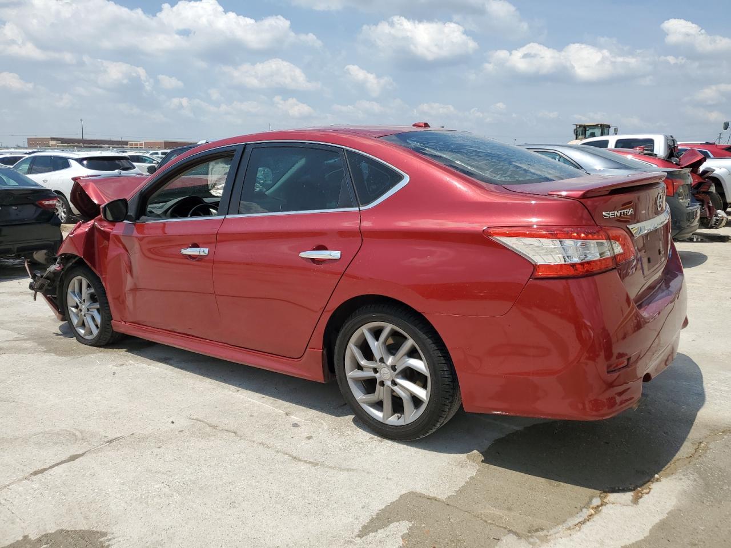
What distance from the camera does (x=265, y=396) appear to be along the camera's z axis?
161 inches

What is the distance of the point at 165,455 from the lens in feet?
10.8

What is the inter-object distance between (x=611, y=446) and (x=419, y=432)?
3.17 feet

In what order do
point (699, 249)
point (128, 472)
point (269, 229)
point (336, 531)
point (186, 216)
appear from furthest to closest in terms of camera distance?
point (699, 249) > point (186, 216) > point (269, 229) > point (128, 472) > point (336, 531)

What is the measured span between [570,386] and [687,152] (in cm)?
716

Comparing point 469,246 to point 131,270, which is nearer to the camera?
point 469,246

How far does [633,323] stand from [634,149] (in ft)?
26.6

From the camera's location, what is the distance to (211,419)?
12.3 feet

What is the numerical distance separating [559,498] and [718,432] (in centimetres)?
117

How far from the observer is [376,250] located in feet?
10.4

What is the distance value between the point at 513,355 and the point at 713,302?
4361 mm

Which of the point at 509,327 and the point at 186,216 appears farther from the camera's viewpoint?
the point at 186,216

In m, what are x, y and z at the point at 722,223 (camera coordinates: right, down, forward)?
(5.88, -0.83, 10.70)

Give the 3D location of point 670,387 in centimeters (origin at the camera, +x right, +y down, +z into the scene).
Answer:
(188, 70, 400)

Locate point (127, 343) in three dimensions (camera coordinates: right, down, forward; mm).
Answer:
(-1941, 566, 5297)

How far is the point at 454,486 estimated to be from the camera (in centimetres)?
293

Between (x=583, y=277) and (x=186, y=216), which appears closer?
(x=583, y=277)

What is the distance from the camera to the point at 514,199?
2.86 metres

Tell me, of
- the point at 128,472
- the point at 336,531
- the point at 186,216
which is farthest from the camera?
the point at 186,216

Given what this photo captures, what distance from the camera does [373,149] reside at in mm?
3424

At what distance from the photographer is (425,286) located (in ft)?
9.83

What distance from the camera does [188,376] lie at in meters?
4.49

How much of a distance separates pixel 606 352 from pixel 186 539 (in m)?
1.87
